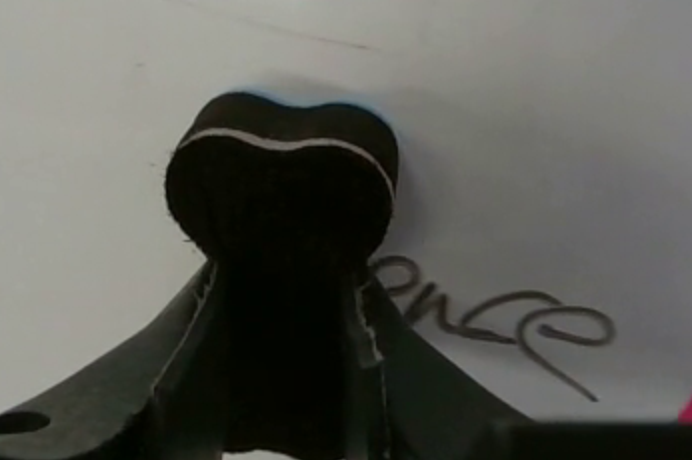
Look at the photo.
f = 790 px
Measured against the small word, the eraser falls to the left in the image.
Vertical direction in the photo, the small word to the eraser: up.
